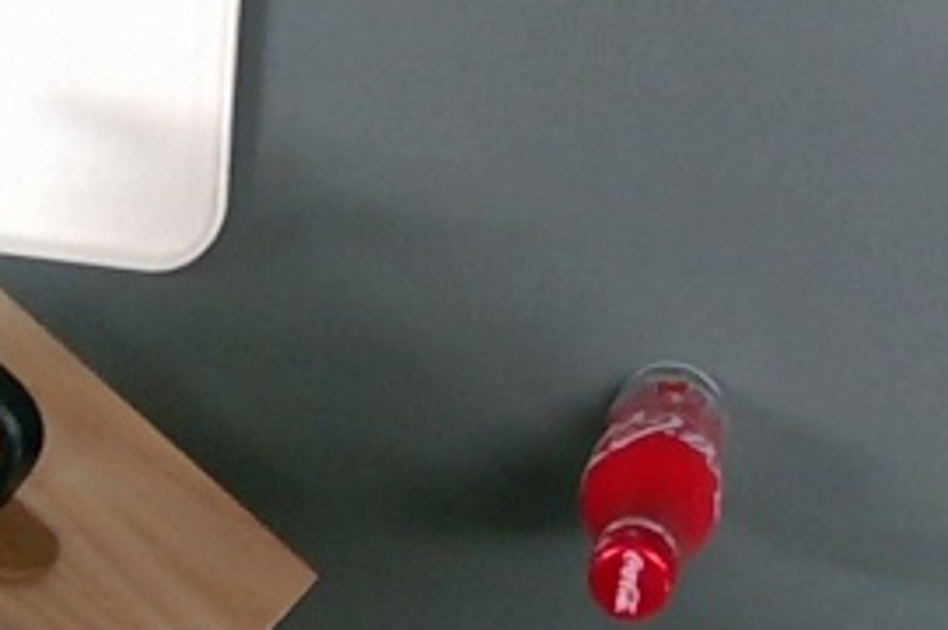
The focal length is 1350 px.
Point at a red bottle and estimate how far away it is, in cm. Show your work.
Pixel: (652, 470)
Edge pixels: (582, 491), (722, 491)
Size in the image = 722 - 582 = 140 px
Real size: about 5.2 cm
Depth = focal length * real size / size in the image = 1350 * 5.2 / 140 = 50.1 cm
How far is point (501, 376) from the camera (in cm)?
61.9
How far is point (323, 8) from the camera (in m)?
0.604
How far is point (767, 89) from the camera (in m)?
0.596
